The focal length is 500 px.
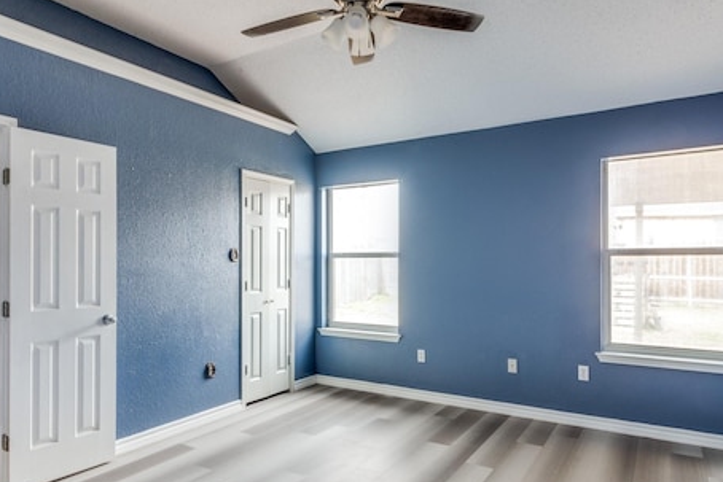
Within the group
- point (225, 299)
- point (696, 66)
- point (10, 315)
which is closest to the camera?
point (10, 315)

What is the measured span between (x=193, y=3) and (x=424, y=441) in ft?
11.1

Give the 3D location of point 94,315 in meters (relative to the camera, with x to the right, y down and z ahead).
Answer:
(-1.68, 0.47, 3.05)

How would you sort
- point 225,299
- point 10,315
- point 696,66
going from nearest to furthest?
point 10,315, point 696,66, point 225,299

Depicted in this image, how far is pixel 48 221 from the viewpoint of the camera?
2862 mm

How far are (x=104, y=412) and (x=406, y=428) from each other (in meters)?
2.19

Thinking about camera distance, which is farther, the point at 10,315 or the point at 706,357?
the point at 706,357

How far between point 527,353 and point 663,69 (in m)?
2.35

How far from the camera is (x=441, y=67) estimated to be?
3.90 m

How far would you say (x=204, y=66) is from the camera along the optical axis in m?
4.27

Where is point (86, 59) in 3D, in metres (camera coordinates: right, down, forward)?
(-1.76, -1.16, 3.15)

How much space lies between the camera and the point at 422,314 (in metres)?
4.77

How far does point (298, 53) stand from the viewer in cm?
398

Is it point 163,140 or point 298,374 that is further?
point 298,374

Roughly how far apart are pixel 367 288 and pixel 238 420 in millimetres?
1865

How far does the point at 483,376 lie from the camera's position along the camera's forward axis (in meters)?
4.44

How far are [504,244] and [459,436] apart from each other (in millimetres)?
1665

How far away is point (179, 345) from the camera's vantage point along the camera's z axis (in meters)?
3.74

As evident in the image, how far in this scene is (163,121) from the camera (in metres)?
3.67

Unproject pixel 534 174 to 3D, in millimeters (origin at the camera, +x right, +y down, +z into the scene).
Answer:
(1449, -558, 4277)

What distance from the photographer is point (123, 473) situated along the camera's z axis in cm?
298

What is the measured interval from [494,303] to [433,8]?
107 inches

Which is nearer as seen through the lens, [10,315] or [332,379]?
[10,315]
